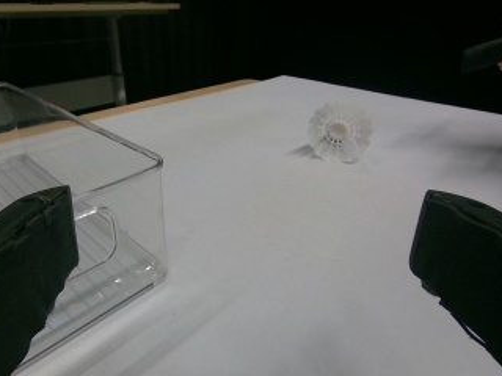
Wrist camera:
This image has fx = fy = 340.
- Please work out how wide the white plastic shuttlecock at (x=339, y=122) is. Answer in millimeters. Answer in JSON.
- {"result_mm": 62}
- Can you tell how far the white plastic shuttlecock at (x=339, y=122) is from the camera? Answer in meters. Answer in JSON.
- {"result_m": 0.362}
